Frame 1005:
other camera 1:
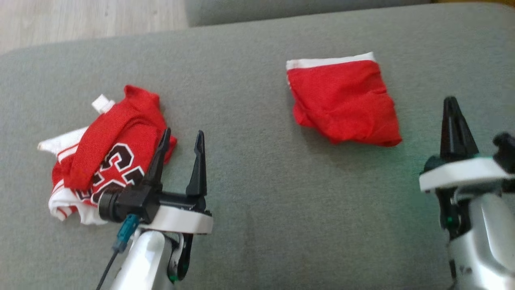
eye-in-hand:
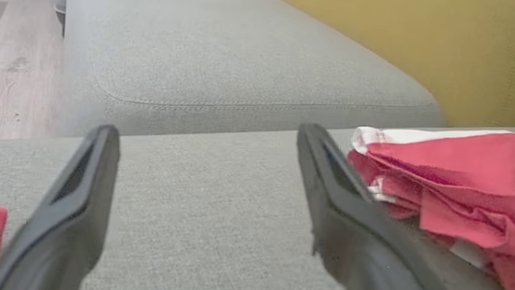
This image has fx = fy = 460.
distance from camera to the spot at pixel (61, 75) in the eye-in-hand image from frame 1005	132.5 centimetres
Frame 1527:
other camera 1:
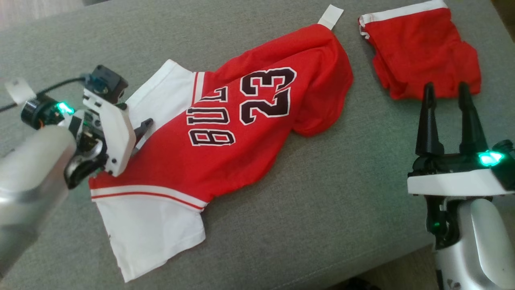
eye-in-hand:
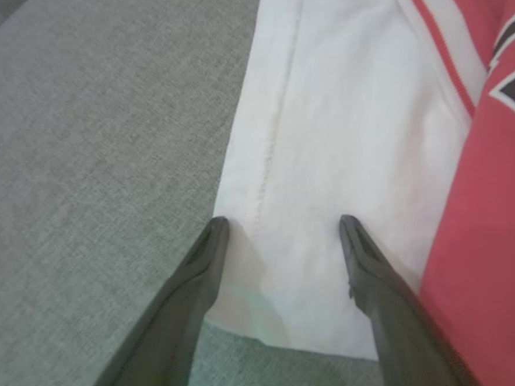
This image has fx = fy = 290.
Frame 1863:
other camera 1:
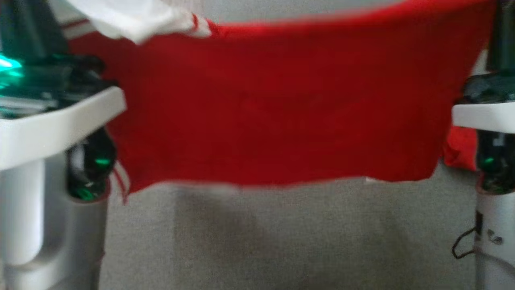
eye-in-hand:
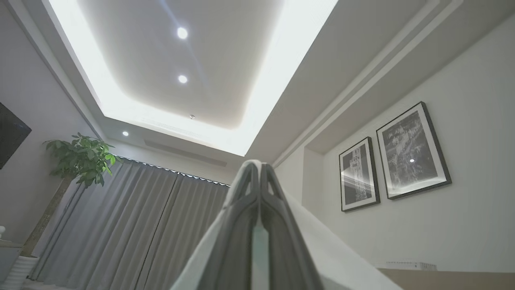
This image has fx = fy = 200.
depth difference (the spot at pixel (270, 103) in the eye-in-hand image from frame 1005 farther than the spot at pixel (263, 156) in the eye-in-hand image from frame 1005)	22.8 centimetres
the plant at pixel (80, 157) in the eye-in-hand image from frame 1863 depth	245.6 centimetres
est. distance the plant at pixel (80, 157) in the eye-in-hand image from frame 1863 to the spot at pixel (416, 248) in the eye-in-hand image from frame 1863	352.3 centimetres
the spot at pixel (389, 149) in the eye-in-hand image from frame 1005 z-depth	31.4 centimetres
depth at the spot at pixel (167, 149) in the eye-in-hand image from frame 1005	36.5 centimetres
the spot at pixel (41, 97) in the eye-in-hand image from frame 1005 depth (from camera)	118.1 centimetres
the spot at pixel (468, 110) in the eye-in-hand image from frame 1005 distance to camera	76.1 centimetres
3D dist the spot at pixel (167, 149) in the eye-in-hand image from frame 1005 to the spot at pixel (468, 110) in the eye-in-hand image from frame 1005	57.1 centimetres
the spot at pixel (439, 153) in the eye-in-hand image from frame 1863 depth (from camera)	113.7 centimetres
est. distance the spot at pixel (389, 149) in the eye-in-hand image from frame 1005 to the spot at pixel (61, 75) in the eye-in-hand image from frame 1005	124.1 centimetres
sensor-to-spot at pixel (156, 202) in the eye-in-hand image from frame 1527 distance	11.6 centimetres
